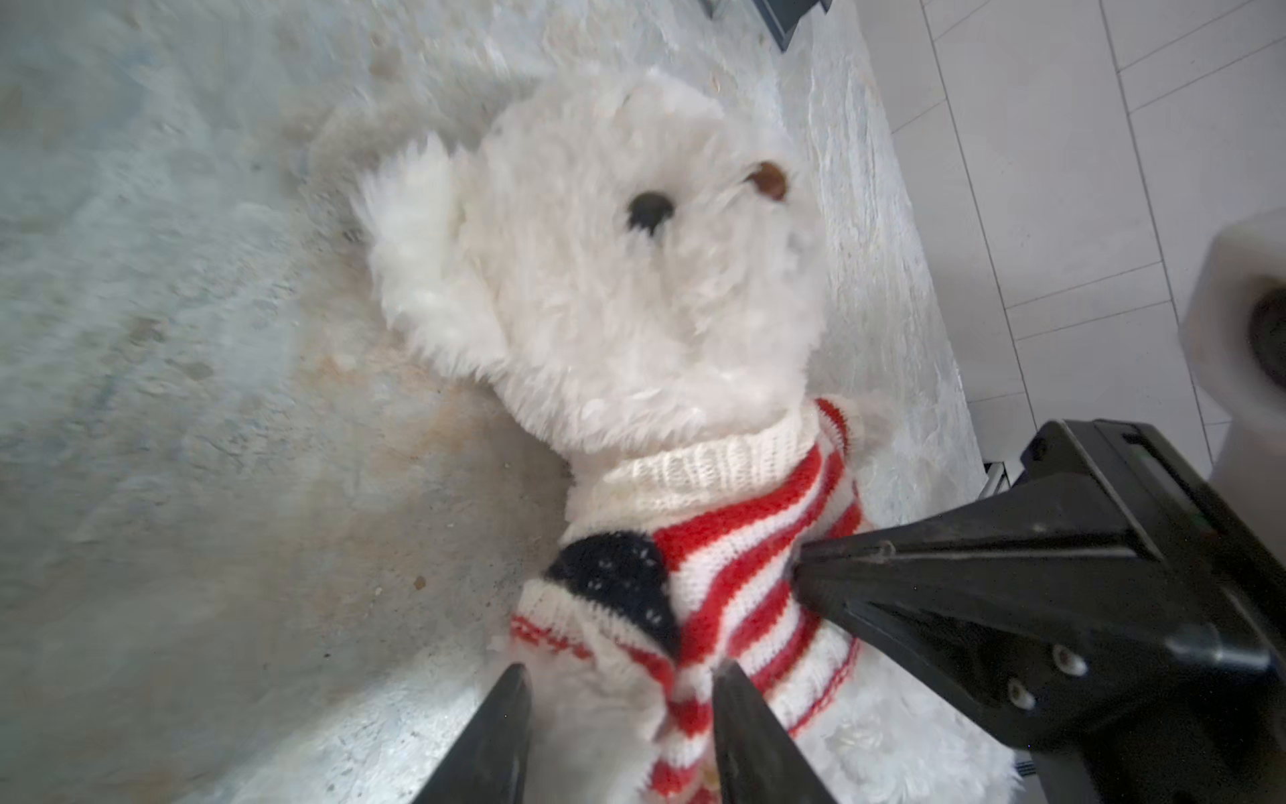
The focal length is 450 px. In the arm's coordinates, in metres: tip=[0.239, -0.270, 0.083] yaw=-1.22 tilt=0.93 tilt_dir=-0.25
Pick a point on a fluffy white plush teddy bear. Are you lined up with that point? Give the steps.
Fluffy white plush teddy bear: at (596, 260)
Where the gripper would land if lowered straight down: (606, 684)
Offset right in the picture ~ -0.006 m
Offset up in the picture ~ 0.094 m
Picture right, in the arm's axes = (cos(yaw), sin(yaw)) = (cos(-1.22), sin(-1.22)) = (0.344, -0.939)
Picture up, in the arm's axes = (-sin(yaw), cos(yaw)) = (0.939, 0.344)
Move = offset right * picture right + offset up * picture up = -0.006 * (0.344, -0.939) + 0.094 * (0.939, 0.344) = (0.086, 0.038) m
Target = tip + move = (0.239, -0.270) + (0.086, 0.038) = (0.325, -0.232) m
Length of the move = sqrt(0.086**2 + 0.038**2) = 0.094 m
Lined up (within 0.02 m)? 0.094 >= 0.02, so no
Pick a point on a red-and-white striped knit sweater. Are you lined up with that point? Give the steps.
Red-and-white striped knit sweater: at (667, 573)
Where the gripper would land if lowered straight down: (606, 684)
Offset right in the picture ~ 0.015 m
Offset up in the picture ~ 0.021 m
Picture right, in the arm's axes = (cos(yaw), sin(yaw)) = (cos(-1.22), sin(-1.22)) = (0.344, -0.939)
Picture up, in the arm's axes = (-sin(yaw), cos(yaw)) = (0.939, 0.344)
Move = offset right * picture right + offset up * picture up = 0.015 * (0.344, -0.939) + 0.021 * (0.939, 0.344) = (0.025, -0.007) m
Target = tip + move = (0.239, -0.270) + (0.025, -0.007) = (0.264, -0.277) m
Length of the move = sqrt(0.025**2 + (-0.007)**2) = 0.026 m
Lined up (within 0.02 m)? 0.026 >= 0.02, so no
